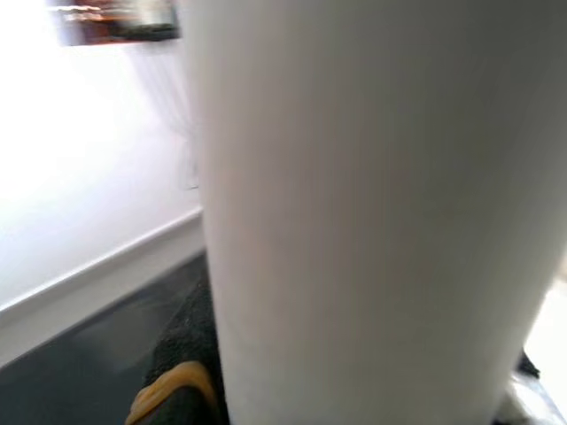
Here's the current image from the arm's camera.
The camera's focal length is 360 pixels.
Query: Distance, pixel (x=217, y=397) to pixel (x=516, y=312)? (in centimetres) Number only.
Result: 5.2
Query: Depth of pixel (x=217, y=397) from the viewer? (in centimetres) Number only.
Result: 6.6
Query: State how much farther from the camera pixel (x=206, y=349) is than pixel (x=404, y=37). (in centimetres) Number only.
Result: 2.9
